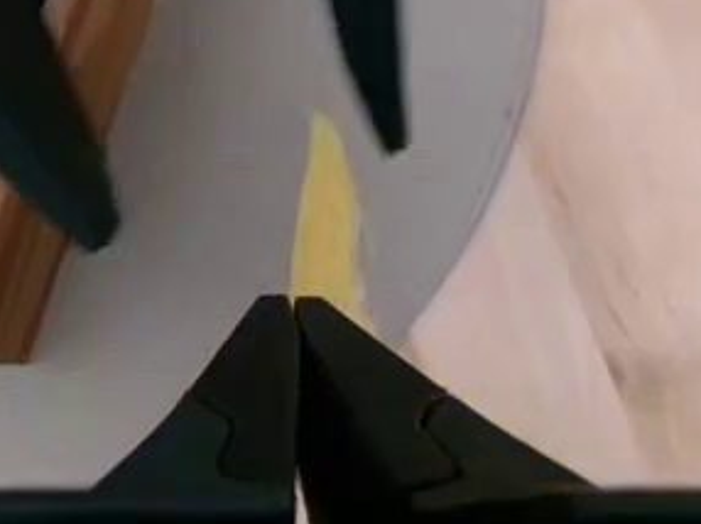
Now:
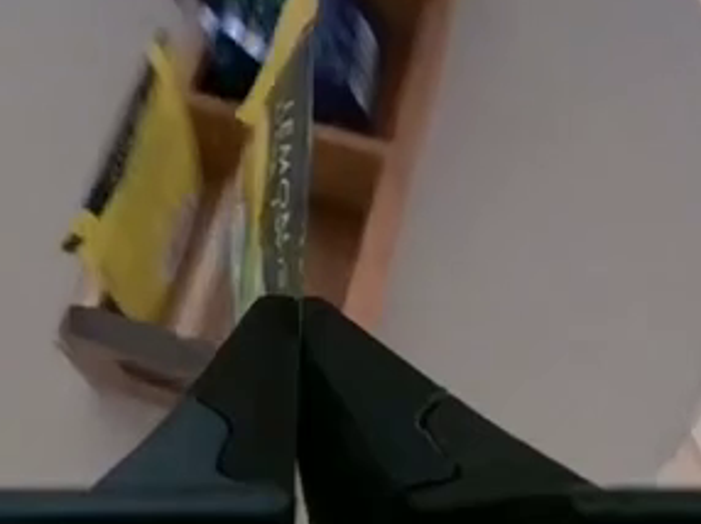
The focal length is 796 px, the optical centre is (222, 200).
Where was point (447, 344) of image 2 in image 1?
[160, 240]
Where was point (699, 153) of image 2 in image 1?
[480, 0]
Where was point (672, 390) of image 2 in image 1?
[394, 284]
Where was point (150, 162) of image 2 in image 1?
out of view
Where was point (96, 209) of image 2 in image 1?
out of view
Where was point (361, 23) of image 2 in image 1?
out of view
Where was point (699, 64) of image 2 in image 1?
out of view
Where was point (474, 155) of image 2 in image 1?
[216, 22]
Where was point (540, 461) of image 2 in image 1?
on the gripper
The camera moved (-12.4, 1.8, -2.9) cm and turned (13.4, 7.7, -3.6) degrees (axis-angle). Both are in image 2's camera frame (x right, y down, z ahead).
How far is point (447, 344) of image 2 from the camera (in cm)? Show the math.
Same point in image 1: (160, 240)
Lens distortion: small
Without the rotation = (160, 240) rotated by (-13.4, -7.7, 3.6) degrees = (37, 428)
Parallax in x = 37 - 447 = -410 px
Pixels from centre = 37 - 222 = -185 px
Depth = (focal length * move right - pixels from centre * move ahead) / parallax = (796 * (-12.4) - (-185) * (-2.9)) / (-410) = (-9870.4 - 536.5) / (-410) = -10406.9 / (-410) = 25.4 cm
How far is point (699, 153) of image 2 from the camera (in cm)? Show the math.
Same point in image 1: (480, 0)
Lens distortion: small
Without the rotation = (480, 0) rotated by (-13.4, -7.7, 3.6) degrees = (366, 206)
Parallax in x = 366 - 699 = -333 px
Pixels from centre = 366 - 222 = 144 px
Depth = (focal length * move right - pixels from centre * move ahead) / parallax = (796 * (-12.4) - 144 * (-2.9)) / (-333) = (-9870.4 - (-417.6)) / (-333) = -9452.8 / (-333) = 28.4 cm
